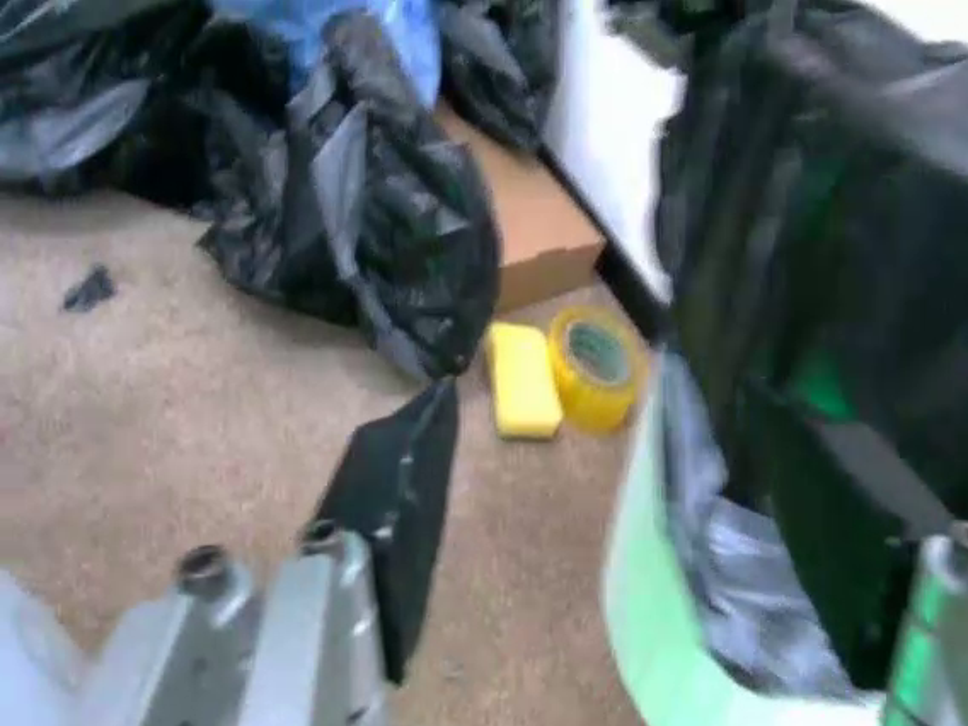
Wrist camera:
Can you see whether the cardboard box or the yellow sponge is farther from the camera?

My answer is the cardboard box.

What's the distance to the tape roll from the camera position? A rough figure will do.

The camera is 687 millimeters from the tape roll.

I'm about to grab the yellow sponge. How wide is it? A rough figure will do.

Looks like 70 millimeters.

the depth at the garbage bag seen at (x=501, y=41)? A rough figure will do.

I'd estimate 745 millimeters.

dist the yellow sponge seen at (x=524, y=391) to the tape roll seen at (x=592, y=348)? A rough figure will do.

Estimated: 124 millimeters.

